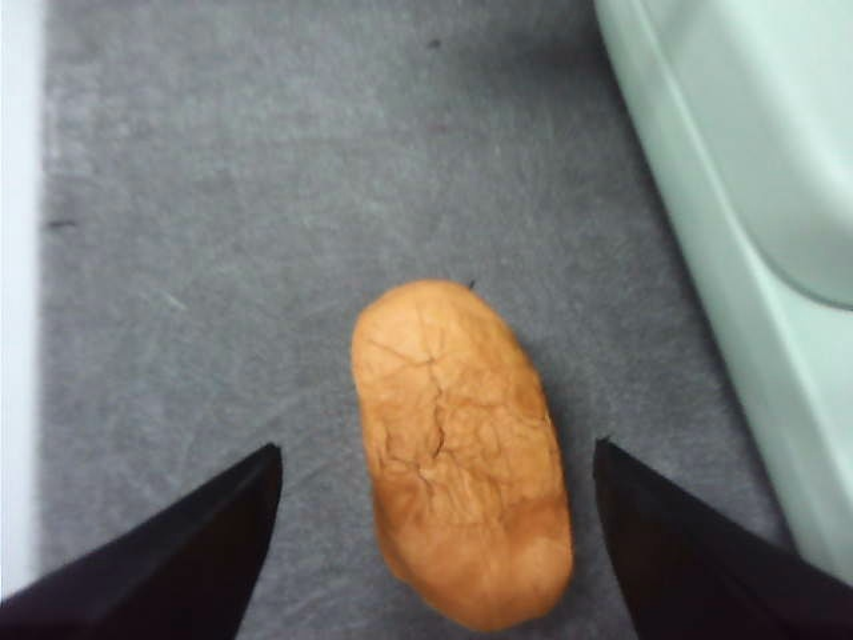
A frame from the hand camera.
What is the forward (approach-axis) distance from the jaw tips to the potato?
0.018m
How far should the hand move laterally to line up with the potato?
0.004m right
